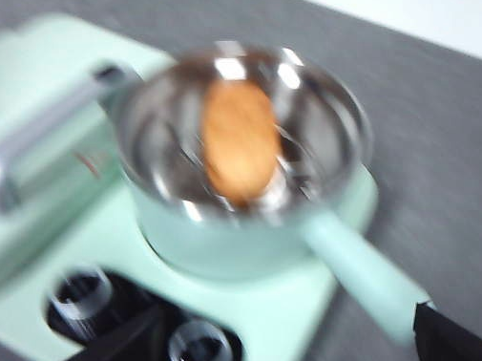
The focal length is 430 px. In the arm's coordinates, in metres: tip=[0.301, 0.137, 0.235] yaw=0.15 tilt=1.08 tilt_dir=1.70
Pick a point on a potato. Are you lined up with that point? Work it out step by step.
Potato: at (241, 141)
Going straight down, the gripper lands: below the image
Offset right in the image ~ -0.027 m
Offset up in the image ~ 0.149 m
Image right, in the arm's axes = (cos(yaw), sin(yaw)) = (cos(0.15), sin(0.15)) = (0.989, 0.149)
Image up, in the arm's axes = (-sin(yaw), cos(yaw)) = (-0.149, 0.989)
Move = offset right * image right + offset up * image up = -0.027 * (0.989, 0.149) + 0.149 * (-0.149, 0.989) = (-0.049, 0.143) m
New position = tip + move = (0.301, 0.137) + (-0.049, 0.143) = (0.252, 0.280) m
Length of the move = sqrt((-0.049)**2 + 0.143**2) = 0.151 m
Lined up (within 0.02 m)? 0.151 >= 0.02, so no
